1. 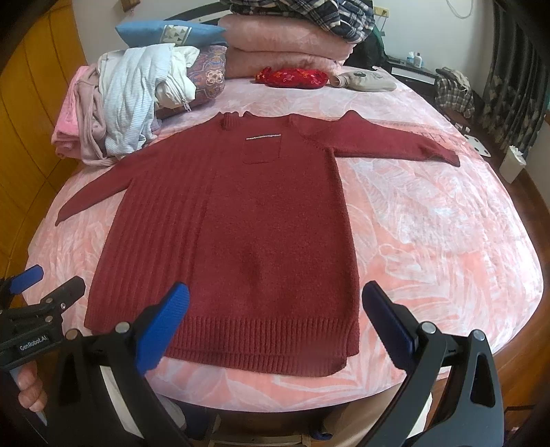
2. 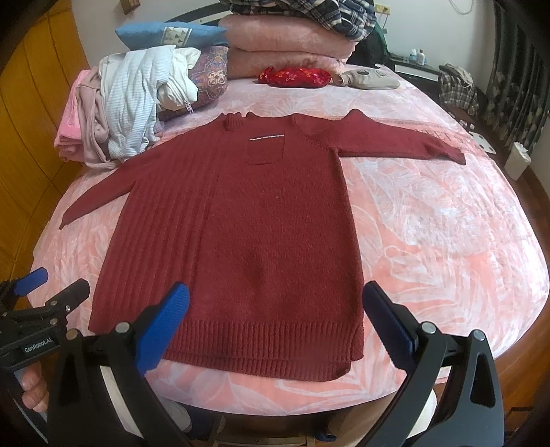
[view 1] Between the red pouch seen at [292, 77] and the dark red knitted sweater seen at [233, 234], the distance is 69.8 cm.
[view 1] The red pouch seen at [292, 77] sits 67.5 cm from the camera.
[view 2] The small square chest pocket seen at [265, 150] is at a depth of 43.4 cm.
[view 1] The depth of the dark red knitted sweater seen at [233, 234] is 32.4 cm.
